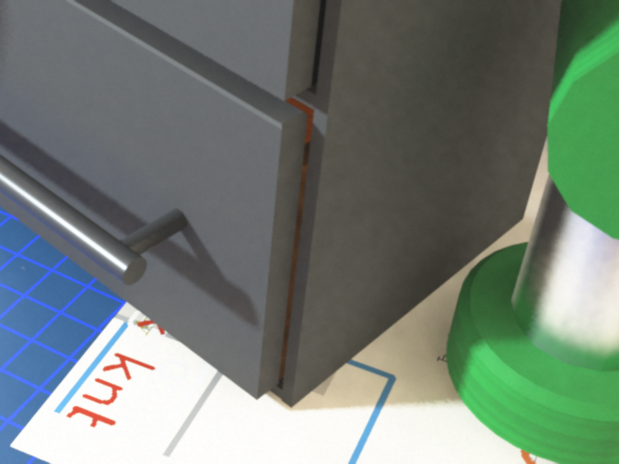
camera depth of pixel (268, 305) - 37.6 centimetres
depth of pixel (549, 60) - 44.2 centimetres
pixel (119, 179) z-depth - 40.1 centimetres
